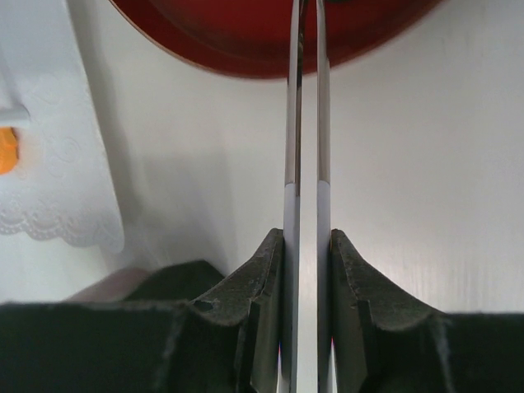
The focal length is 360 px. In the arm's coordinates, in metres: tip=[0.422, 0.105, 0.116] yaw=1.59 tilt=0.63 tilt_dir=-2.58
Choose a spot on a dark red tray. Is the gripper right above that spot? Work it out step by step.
Dark red tray: pixel (226, 34)
Going straight down, the gripper lands at: (365, 168)
Error right in the picture ≈ -0.100 m
Error up in the picture ≈ 0.085 m
Picture right, in the arm's axes = (cos(yaw), sin(yaw)) = (cos(1.59), sin(1.59)) = (-0.019, 1.000)
Picture up, in the arm's axes = (-sin(yaw), cos(yaw)) = (-1.000, -0.019)
Move = error right × picture right + error up × picture up = -0.100 × (-0.019, 1.000) + 0.085 × (-1.000, -0.019) = (-0.083, -0.102) m
Goal = tip + move = (0.422, 0.105) + (-0.083, -0.102) = (0.339, 0.003) m
Distance to move = √((-0.083)² + (-0.102)²) = 0.132 m
Lined up (within 0.02 m)? 0.132 ≥ 0.02, so no
